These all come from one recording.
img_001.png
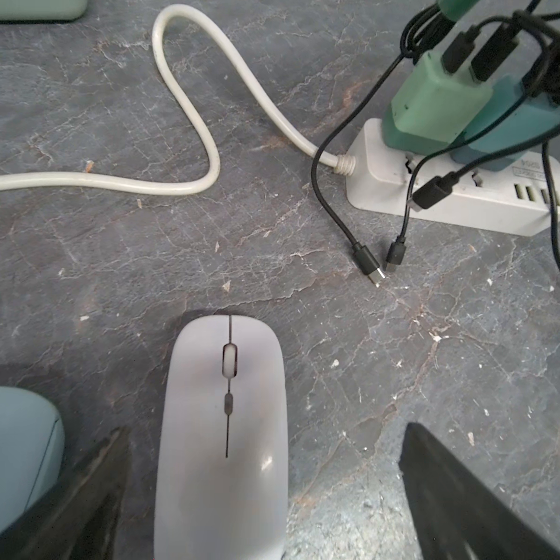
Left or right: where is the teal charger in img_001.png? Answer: Right
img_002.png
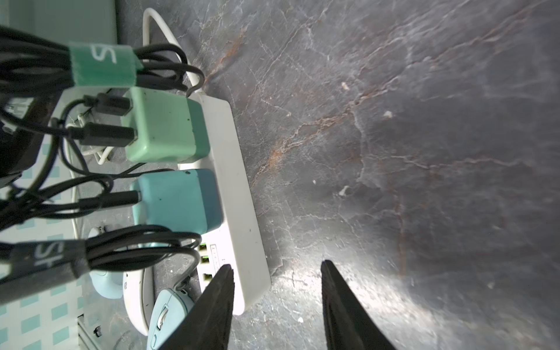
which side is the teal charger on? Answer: Left
